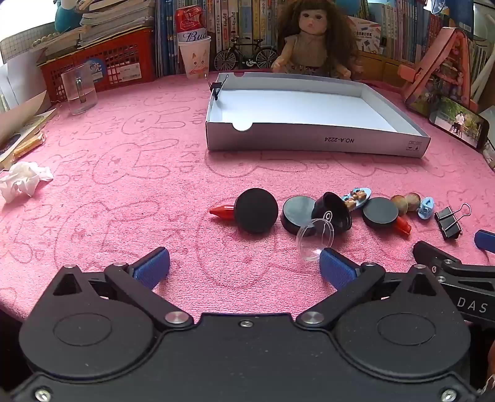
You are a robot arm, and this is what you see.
If someone accidentally deleted half the image and the part of the red basket seen at (102, 65) vanished, which half went, left or right? left
If a scanner read this picture from top to bottom, which of the black round cap seen at (256, 210) or the paper cup seen at (193, 46) would get scanned first? the paper cup
